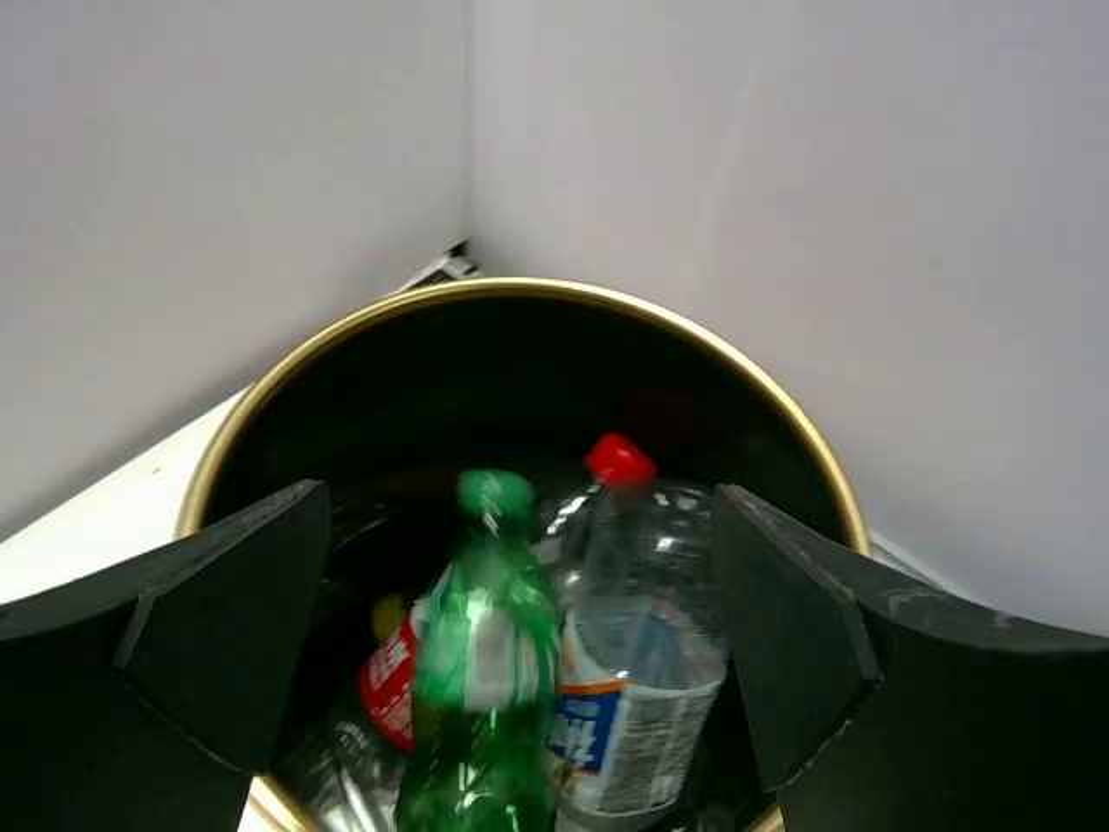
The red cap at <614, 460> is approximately 26 millimetres in width.
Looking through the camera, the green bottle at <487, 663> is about 246 millimetres away.
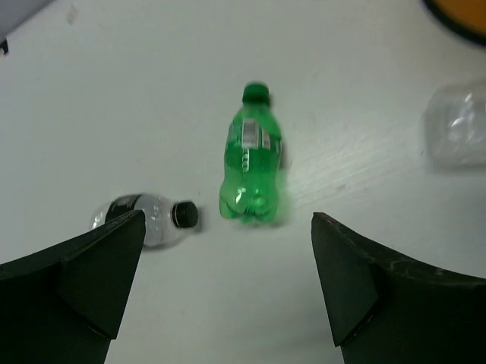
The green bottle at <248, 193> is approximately 58 millimetres in width.
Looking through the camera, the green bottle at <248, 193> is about 292 millimetres away.
